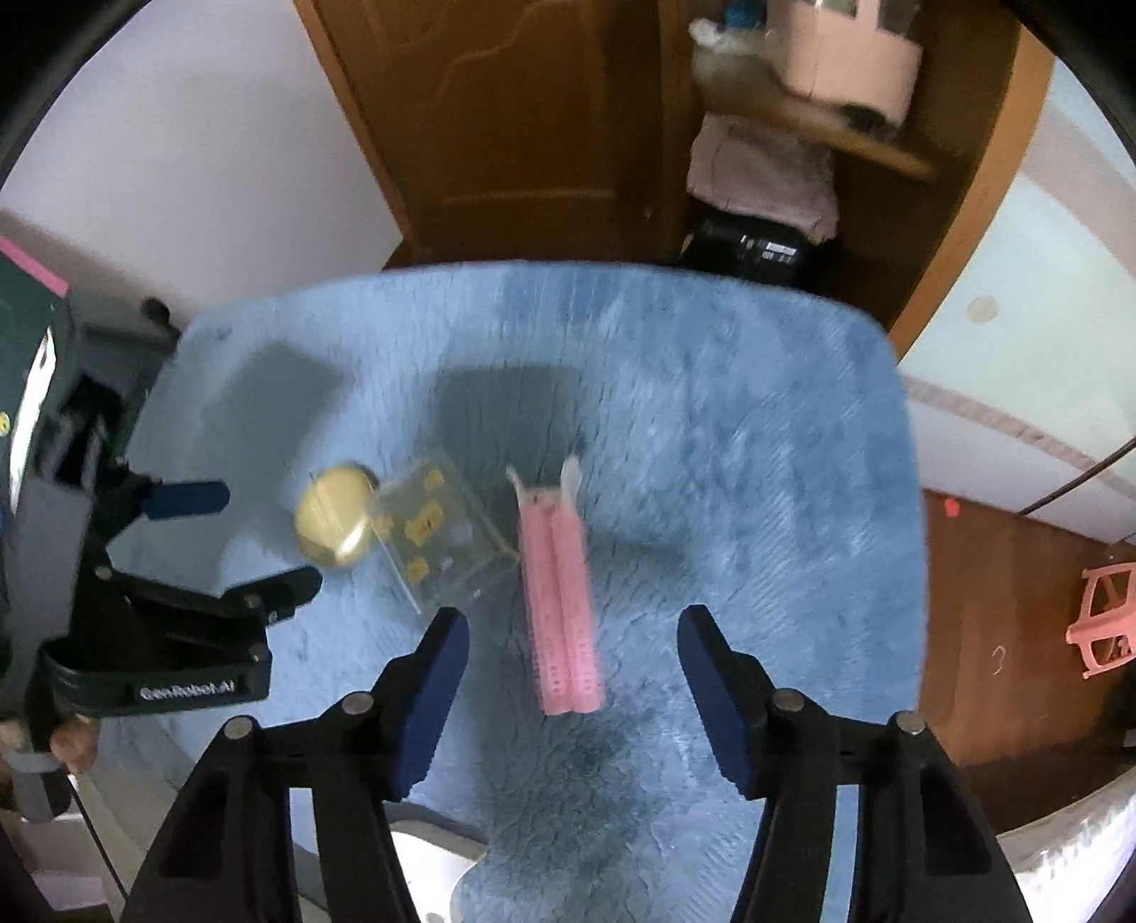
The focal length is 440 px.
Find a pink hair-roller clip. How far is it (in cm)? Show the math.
Pixel: (554, 549)
Endpoints: (546, 488), (577, 711)
Apparent span = √((577 − 546)² + (711 − 488)²) = 225 px
True span ≈ 9.0 cm
Distance = focal length × true span ÷ apparent span = 440 × 9.0 ÷ 225 = 17.6 cm
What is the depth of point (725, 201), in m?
0.574
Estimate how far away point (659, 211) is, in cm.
97.9
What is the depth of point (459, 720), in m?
0.173
